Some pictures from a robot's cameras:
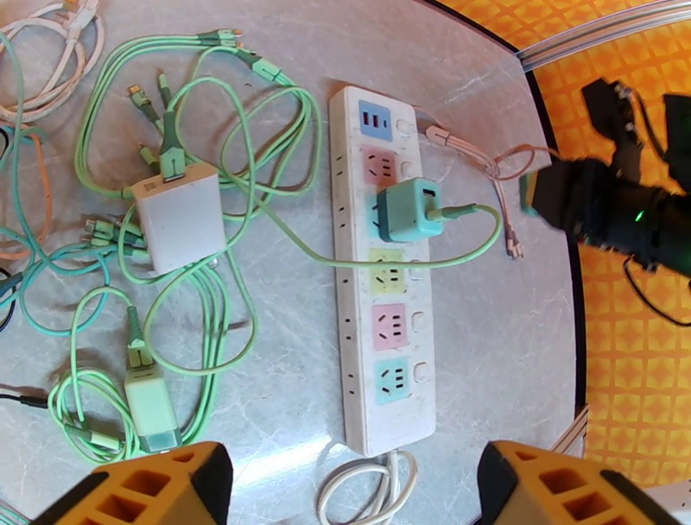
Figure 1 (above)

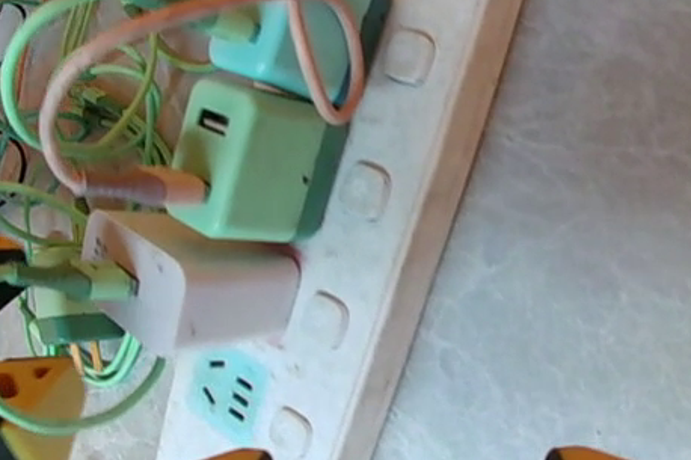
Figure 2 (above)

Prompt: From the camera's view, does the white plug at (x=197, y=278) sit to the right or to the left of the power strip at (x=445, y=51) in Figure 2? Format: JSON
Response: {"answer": "left"}

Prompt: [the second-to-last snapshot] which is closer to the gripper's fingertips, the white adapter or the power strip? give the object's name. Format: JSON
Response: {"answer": "white adapter"}

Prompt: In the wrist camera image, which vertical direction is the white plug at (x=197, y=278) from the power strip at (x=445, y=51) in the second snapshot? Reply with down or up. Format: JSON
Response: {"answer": "down"}

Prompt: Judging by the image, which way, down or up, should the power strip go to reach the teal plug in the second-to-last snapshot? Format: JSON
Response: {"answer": "up"}

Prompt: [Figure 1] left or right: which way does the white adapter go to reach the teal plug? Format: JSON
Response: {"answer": "right"}

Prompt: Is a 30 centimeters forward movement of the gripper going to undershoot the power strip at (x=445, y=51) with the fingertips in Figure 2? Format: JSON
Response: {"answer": false}

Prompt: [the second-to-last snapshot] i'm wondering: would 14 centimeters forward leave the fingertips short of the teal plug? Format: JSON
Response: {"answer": true}

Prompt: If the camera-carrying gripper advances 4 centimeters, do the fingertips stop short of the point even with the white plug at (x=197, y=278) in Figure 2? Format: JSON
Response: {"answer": true}

